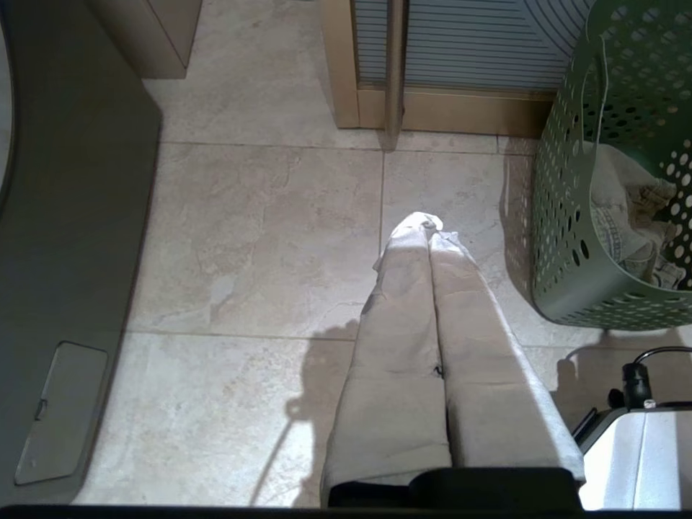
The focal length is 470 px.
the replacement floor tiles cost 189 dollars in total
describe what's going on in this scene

a gripper with pale, wrapped fingers points out over a beige tiled floor. there's a green basket with holes and some fabric in it on the right, and a dark grey appliance-like unit with a small panel on the left. a wood-coloured frame with a striped panel stands at the top.

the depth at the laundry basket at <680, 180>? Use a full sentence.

Measured from the camera, the laundry basket at <680, 180> is 67 centimetres away.

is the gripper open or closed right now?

it looks closed, with the two fingers resting together.

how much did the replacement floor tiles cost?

they cost 189 dollars in total.

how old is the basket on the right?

can't tell from the photo

